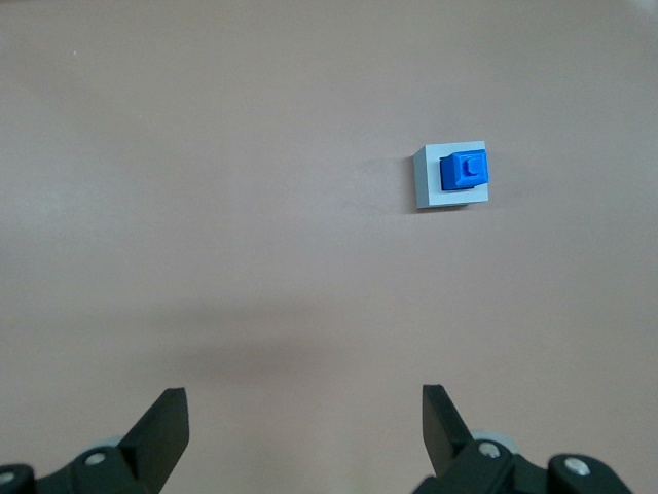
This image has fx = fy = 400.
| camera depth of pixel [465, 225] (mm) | 669 |
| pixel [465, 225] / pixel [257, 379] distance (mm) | 436 |
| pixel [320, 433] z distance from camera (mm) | 672 |
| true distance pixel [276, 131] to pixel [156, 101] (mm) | 203 |
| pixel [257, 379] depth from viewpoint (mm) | 666 |
